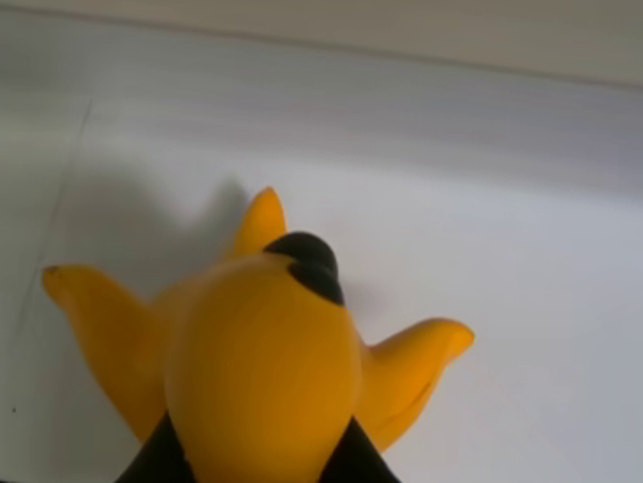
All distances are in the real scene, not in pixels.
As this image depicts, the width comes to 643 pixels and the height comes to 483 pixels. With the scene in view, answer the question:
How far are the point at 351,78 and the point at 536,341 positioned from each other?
0.128 metres

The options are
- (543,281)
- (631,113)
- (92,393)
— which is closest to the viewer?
(92,393)

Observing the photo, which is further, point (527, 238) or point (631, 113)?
point (631, 113)

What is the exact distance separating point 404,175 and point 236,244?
0.244ft

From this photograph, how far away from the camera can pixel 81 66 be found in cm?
23.6

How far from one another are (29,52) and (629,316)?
262mm

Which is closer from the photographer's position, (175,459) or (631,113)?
(175,459)

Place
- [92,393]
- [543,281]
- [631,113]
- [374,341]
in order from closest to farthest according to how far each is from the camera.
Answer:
[92,393] → [374,341] → [543,281] → [631,113]

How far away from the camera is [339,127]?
24.1 centimetres

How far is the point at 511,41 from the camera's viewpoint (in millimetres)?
252

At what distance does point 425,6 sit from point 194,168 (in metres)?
0.113

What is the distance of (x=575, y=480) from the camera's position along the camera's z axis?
19.6cm

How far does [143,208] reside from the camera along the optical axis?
0.212m

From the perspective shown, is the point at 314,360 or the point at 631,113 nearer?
the point at 314,360

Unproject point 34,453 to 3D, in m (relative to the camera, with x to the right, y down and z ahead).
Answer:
(-0.091, 0.068, 0.170)

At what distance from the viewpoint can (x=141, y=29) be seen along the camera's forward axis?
24.9 cm

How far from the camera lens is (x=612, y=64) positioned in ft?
0.859

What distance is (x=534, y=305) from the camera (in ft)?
0.722

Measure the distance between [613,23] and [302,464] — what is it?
9.19 inches

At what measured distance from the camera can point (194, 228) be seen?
0.212m

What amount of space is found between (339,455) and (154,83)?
20.2 cm

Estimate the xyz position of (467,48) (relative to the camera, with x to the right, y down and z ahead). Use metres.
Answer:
(0.061, -0.083, 0.257)

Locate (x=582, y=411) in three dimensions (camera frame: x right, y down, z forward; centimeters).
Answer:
(8.4, 5.6, 20.6)
